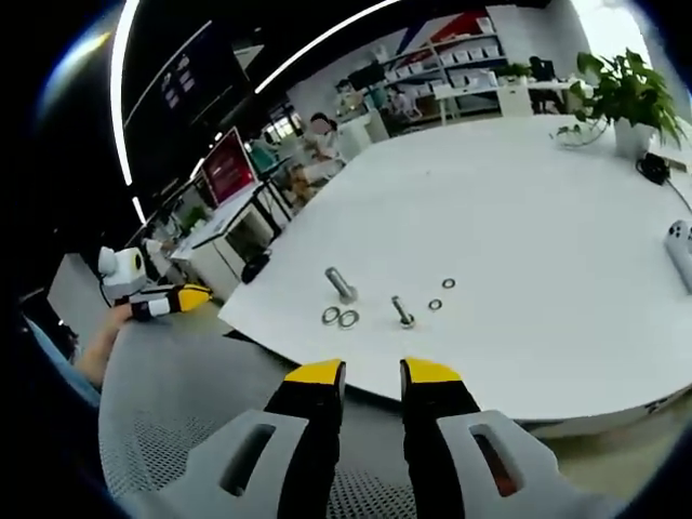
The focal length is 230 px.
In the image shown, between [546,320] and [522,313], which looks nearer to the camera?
[546,320]

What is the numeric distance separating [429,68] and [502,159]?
531.3 centimetres

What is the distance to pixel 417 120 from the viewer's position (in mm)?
3856

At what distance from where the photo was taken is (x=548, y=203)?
0.328 meters

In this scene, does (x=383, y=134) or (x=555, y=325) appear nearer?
(x=555, y=325)

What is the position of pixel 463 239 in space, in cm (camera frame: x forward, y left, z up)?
(37.3, -17.6, 3.7)

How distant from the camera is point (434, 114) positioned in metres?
4.150

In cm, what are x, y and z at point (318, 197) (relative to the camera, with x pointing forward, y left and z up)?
(89.3, 17.7, 25.6)

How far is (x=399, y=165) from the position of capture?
768mm

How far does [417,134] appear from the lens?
1026 millimetres

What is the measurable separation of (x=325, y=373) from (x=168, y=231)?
5.436 m

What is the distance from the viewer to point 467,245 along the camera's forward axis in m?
0.357

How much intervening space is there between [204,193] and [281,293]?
4909mm

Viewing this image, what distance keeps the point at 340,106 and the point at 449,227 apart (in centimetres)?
498.8

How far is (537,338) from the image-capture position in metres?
0.198

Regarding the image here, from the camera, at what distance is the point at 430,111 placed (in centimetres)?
416.6

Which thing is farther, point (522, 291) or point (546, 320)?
point (522, 291)
